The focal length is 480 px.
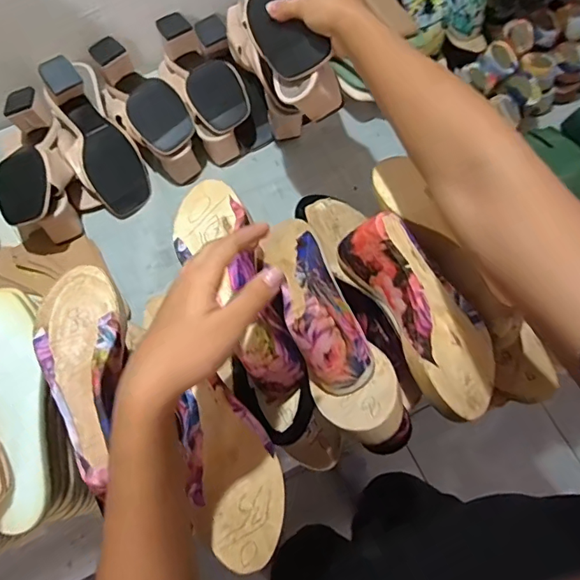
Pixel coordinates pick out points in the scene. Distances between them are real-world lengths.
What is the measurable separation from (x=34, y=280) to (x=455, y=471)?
114.5 cm

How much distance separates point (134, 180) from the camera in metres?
0.75

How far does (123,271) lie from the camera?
71.1 cm

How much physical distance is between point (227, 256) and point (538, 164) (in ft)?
0.69

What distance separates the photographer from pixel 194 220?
492 mm

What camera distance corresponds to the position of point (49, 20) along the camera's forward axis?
2.312 ft

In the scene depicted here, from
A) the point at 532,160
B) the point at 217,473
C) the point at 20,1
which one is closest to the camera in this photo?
the point at 532,160

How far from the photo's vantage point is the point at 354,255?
1.701 feet

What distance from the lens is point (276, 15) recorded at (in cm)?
50.8

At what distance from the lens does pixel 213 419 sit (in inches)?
16.27

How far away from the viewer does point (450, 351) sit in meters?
0.44

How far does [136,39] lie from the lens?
783 millimetres

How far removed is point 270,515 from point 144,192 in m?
0.54

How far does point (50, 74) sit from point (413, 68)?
0.58m

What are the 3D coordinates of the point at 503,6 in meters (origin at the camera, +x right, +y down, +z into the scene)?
(0.371, -0.494, 0.831)

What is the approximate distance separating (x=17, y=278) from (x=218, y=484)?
0.49m

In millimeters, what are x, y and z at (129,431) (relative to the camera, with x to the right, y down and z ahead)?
(-94, 83, 279)

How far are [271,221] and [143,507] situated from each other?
524 millimetres

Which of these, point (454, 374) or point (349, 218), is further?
point (349, 218)

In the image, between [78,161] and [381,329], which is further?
[78,161]

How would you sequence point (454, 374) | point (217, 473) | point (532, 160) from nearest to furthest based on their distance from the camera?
point (532, 160)
point (217, 473)
point (454, 374)

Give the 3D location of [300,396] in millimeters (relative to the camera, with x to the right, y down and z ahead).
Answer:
(11, 110, 494)

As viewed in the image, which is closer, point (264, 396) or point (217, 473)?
point (217, 473)
